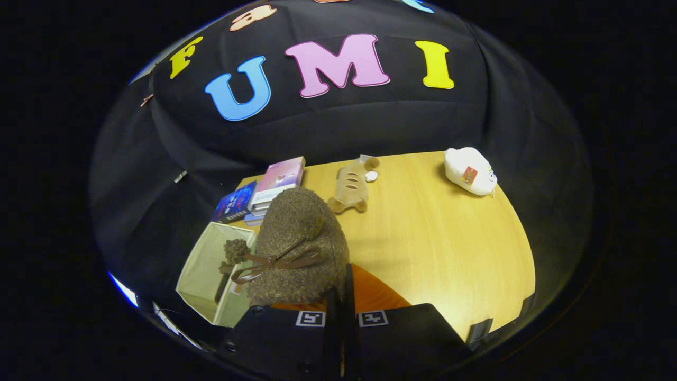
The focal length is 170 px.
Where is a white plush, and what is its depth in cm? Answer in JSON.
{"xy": [464, 160], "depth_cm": 40.1}
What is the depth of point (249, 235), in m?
0.333
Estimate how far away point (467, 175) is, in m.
0.383
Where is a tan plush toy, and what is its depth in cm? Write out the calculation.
Position in the image: (351, 183)
Opposite edges: (337, 180), (367, 188)
Size in pixels = √((367 − 337)² + (188 − 180)²) = 31 px
Real size ≈ 9.8 cm
Depth = focal length × real size / size in pixels = 170 × 9.8 / 31 = 53.7 cm
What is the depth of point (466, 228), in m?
0.361
